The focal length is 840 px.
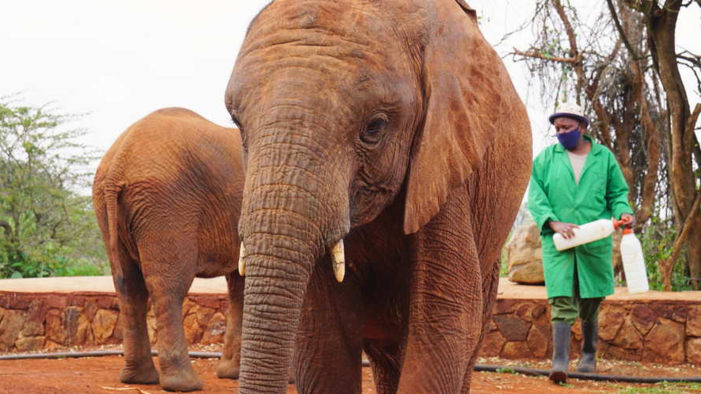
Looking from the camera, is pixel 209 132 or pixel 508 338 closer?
pixel 209 132

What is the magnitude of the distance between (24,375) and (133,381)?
35.9 inches

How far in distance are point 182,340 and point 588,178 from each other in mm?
3607

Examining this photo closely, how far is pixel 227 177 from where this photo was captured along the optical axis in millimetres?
6858

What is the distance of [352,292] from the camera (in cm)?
300

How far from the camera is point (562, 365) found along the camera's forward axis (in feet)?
22.8

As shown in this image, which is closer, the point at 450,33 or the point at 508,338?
the point at 450,33

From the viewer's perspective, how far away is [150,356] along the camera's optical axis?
6521mm

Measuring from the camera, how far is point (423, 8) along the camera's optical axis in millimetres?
2740

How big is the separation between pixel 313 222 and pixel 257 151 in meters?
0.26

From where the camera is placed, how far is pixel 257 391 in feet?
7.63

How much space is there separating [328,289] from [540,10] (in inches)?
333

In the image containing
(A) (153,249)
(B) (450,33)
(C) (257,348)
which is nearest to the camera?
(C) (257,348)

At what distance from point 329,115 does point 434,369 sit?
916 mm

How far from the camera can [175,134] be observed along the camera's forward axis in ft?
21.5

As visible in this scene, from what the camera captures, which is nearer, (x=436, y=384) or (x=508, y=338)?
(x=436, y=384)

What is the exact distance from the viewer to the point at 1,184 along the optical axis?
51.4 feet

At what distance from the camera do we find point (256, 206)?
2.35 metres

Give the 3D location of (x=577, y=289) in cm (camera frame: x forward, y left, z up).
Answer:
(723, -197, -80)

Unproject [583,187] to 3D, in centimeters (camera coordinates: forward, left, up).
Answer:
(717, -199, 8)

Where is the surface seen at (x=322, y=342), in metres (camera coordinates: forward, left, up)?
(2.96, 0.10, -0.51)

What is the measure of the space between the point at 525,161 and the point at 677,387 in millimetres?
4214

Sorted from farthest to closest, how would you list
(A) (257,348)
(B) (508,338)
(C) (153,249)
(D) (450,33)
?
(B) (508,338)
(C) (153,249)
(D) (450,33)
(A) (257,348)
